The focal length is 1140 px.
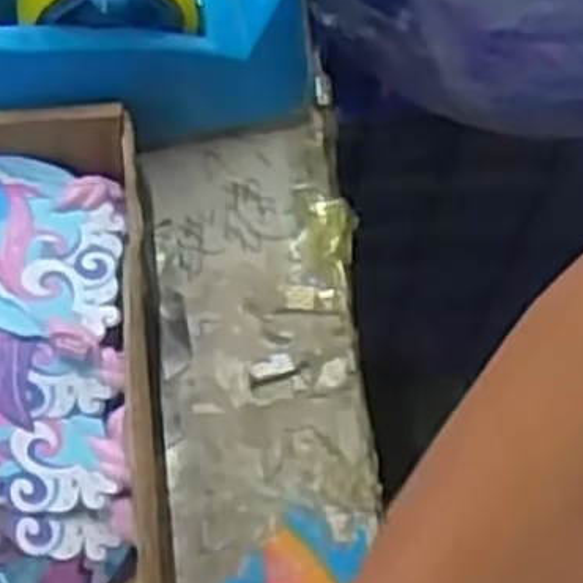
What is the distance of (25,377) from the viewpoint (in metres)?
0.57

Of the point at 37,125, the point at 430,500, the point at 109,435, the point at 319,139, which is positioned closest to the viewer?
the point at 430,500

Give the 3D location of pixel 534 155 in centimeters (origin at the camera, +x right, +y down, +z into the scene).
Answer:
(21.5, -12.1, 104.8)

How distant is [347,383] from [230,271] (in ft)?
0.31

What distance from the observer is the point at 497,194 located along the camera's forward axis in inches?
42.12

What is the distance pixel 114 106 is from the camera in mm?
639

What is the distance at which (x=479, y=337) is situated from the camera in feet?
4.48

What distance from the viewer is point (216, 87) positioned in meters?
0.68

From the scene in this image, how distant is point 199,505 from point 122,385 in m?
0.07

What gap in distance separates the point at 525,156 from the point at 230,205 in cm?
44.2

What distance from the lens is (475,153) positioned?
102.0cm

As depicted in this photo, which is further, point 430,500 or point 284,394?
point 284,394

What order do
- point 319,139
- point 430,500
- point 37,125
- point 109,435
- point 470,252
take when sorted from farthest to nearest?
1. point 470,252
2. point 319,139
3. point 37,125
4. point 109,435
5. point 430,500

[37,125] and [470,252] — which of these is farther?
[470,252]

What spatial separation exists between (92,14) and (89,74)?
0.03 metres

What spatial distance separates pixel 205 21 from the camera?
2.147 ft

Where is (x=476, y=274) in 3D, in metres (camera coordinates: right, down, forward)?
(0.197, -0.017, 1.253)

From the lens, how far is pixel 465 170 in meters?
1.03

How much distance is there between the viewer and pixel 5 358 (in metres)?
0.57

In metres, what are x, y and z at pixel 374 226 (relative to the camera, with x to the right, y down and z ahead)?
(0.074, -0.059, 1.054)

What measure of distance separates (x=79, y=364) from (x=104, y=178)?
11.7 cm

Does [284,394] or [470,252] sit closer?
[284,394]

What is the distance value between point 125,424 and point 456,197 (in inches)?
22.14
